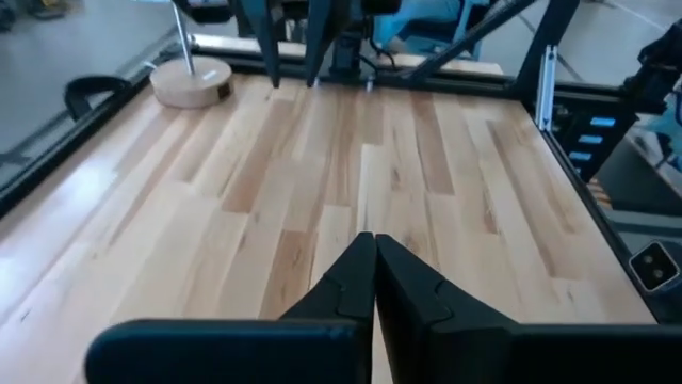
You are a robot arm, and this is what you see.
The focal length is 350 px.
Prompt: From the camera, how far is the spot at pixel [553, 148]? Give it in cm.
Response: It's roughly 59 cm from the lens.

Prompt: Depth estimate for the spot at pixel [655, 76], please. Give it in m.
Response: The spot at pixel [655, 76] sits about 0.65 m away.

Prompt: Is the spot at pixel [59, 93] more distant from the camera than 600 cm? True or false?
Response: false

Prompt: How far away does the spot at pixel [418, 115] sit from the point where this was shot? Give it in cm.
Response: It's roughly 64 cm from the lens.

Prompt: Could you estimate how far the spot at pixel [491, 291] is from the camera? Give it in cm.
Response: Estimated at 37 cm.

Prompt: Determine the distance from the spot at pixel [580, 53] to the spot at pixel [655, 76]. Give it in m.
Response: I get 3.00 m.

